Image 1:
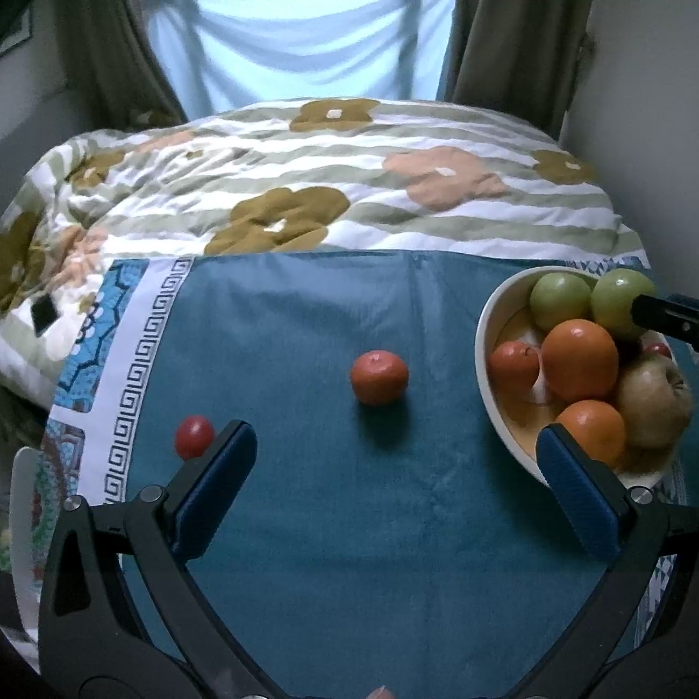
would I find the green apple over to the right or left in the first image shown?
Right.
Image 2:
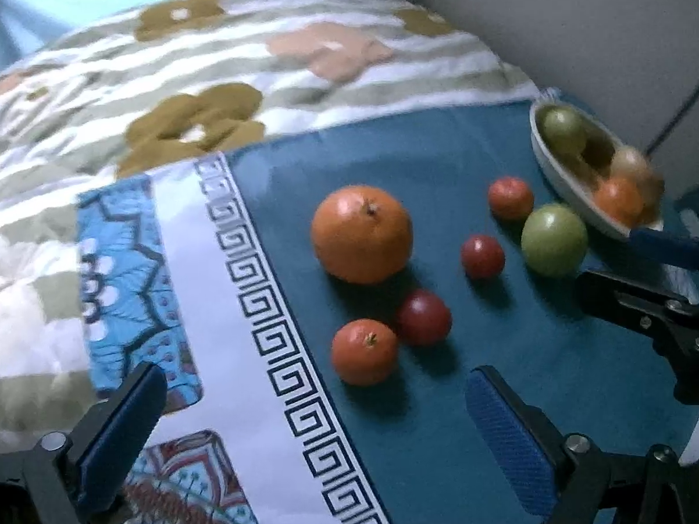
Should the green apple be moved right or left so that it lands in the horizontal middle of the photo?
Left.
